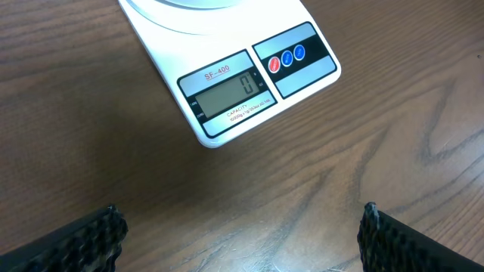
The way the grey display must go, vertically in the frame, to land at the scale at [240, 53] is up.
In the camera's frame, moving the scale at [240, 53] to where the blue tare button at [299, 50] is takes 5.4cm right, 0.8cm up and 1.4cm forward.
